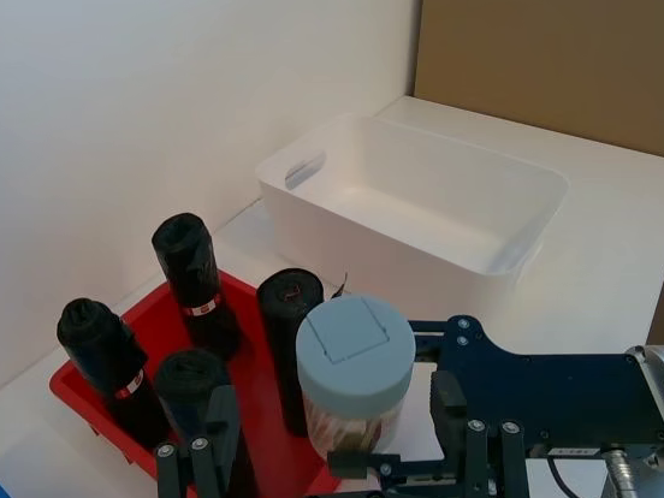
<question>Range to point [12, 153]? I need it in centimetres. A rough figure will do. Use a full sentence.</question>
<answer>Looking through the camera, point [12, 153] is about 38 centimetres away.</answer>
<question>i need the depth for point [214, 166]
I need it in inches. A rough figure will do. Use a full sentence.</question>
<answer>The range from the camera to point [214, 166] is 23 inches.</answer>
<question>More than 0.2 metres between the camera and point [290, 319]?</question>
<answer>yes</answer>
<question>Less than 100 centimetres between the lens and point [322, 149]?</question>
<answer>yes</answer>
